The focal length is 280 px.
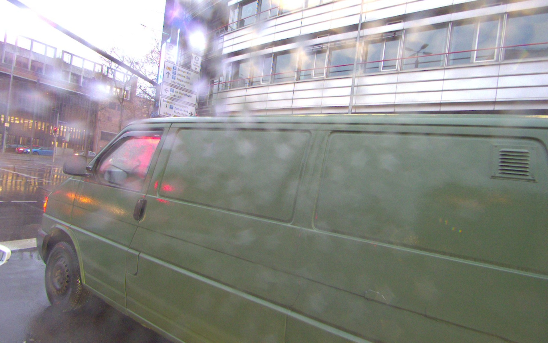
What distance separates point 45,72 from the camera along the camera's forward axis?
5720cm

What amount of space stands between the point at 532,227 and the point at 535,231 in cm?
7

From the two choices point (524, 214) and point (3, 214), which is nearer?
point (524, 214)

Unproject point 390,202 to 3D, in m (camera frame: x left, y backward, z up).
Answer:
(-0.53, -1.28, -0.10)

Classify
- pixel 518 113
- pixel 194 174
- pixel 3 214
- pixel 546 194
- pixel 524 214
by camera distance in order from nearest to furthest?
pixel 546 194 → pixel 524 214 → pixel 518 113 → pixel 194 174 → pixel 3 214

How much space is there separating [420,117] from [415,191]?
1.35 feet

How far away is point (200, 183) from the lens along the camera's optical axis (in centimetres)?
188

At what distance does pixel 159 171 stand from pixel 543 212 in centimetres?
212

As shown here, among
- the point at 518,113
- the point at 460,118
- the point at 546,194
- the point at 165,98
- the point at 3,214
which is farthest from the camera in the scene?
the point at 3,214

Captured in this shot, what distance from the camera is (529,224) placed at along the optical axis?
102 cm

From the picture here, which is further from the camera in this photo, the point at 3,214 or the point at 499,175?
the point at 3,214

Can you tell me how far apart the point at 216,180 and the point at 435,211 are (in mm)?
1169

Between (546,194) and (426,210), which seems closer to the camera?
(546,194)

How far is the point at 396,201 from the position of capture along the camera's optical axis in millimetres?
1330

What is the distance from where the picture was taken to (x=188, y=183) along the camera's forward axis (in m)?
1.96

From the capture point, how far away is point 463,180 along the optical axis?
48.7 inches

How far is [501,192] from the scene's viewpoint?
1034mm

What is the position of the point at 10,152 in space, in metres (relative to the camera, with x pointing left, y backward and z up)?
(30.56, -32.45, 3.00)

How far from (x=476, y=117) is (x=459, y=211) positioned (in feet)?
1.44

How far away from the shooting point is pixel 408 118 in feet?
4.53

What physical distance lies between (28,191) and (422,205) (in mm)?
44235

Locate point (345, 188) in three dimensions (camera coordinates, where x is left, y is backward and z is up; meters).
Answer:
(-0.31, -1.24, -0.04)

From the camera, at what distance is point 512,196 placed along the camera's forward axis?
1127 mm
